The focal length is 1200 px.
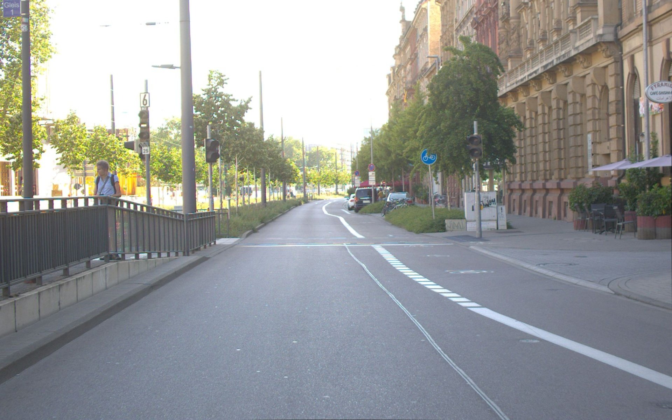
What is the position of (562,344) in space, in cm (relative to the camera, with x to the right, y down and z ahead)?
(227, 137, 1188)

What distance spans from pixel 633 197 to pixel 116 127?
154ft

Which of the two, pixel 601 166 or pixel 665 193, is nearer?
pixel 665 193

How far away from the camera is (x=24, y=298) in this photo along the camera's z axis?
12.0 m

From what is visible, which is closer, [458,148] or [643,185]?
[643,185]

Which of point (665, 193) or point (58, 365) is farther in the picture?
point (665, 193)

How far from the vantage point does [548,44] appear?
56.0 meters

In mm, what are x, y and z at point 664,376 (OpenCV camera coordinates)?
(2725, 1401, 9884)

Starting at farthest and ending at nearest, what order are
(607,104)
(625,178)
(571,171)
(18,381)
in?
(571,171)
(607,104)
(625,178)
(18,381)

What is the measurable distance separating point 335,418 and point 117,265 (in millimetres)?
9359

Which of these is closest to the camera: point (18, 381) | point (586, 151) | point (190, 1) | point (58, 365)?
point (18, 381)

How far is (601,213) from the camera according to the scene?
128 feet

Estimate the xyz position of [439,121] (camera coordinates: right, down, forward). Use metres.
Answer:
(4.88, -3.84, 55.36)

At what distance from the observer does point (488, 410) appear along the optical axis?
27.5ft

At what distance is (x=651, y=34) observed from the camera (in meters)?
37.1

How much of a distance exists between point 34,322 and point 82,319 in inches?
34.3

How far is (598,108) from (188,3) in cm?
2129

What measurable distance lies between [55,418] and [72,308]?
237 inches

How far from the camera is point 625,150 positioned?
4000 cm

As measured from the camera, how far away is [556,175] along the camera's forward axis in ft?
175

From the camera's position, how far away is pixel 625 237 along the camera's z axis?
107 feet

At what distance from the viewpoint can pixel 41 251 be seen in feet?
42.6

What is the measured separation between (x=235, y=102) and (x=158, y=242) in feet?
81.7
